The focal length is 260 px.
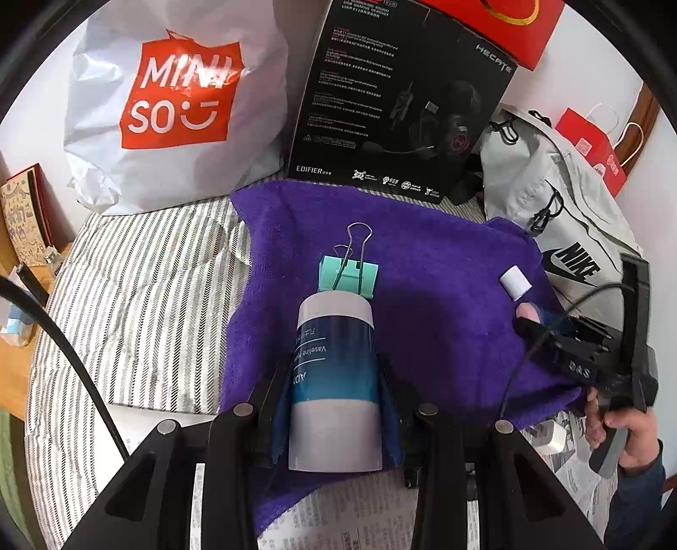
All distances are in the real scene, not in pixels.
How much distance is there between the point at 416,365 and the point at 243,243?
166mm

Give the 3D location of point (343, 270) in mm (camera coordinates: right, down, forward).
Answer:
(6, -16, 184)

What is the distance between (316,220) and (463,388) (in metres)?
0.180

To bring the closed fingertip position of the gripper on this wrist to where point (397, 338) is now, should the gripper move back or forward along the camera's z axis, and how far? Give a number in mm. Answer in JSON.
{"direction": "forward", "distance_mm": 52}

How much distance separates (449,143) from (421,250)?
0.460ft

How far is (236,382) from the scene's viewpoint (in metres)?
0.111

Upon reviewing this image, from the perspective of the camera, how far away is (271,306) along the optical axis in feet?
0.475

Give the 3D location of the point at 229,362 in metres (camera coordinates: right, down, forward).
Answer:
(-0.052, 0.034, 0.119)

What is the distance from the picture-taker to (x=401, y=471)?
0.133m

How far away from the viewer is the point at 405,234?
9.40 inches

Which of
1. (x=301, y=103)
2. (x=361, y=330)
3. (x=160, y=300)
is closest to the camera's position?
(x=361, y=330)

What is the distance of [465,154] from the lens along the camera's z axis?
10.11 inches

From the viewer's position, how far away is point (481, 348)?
197 mm

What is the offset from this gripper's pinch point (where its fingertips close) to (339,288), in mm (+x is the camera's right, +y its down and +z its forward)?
(4, -39, 55)

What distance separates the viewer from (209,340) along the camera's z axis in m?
0.154

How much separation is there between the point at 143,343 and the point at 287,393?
0.119 meters

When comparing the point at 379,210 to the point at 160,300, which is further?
the point at 379,210

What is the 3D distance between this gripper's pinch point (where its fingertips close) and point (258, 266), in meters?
0.072

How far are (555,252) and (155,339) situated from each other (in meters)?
0.452

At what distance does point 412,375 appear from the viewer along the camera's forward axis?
0.169m

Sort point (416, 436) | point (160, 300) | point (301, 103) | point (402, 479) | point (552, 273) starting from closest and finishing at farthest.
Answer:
point (416, 436) → point (402, 479) → point (160, 300) → point (301, 103) → point (552, 273)

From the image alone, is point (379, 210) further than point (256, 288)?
Yes

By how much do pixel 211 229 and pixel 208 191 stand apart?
0.038m

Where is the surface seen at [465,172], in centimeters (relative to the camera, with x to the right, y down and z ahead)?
(21.1, -19.5, 34.7)

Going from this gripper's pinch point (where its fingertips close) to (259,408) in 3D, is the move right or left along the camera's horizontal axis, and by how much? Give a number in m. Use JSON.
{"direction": "left", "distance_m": 0.025}

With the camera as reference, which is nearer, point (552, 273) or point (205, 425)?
point (205, 425)

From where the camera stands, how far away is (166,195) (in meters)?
0.184
